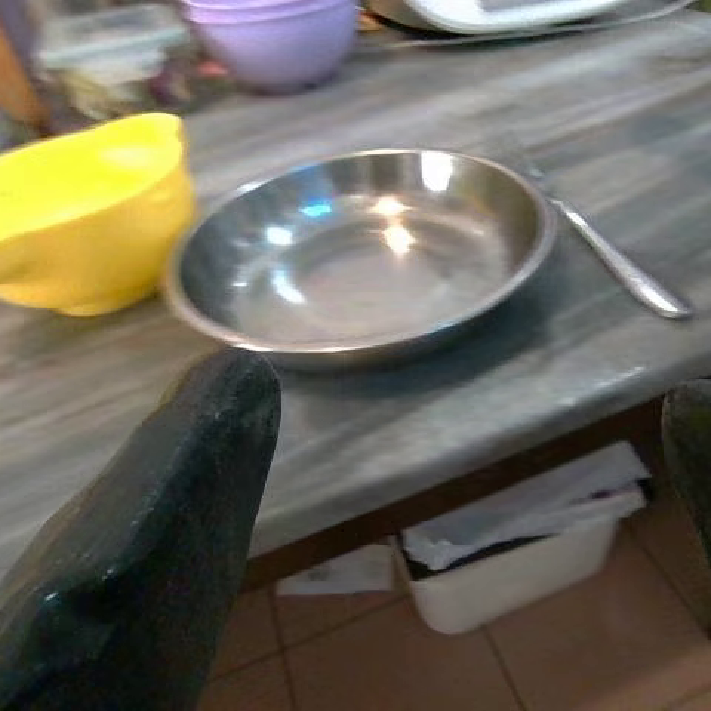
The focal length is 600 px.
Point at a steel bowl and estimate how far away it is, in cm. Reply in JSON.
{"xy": [360, 252], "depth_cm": 29.8}
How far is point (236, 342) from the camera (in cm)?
21.2
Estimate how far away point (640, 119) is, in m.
0.389
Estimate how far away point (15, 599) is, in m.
0.054
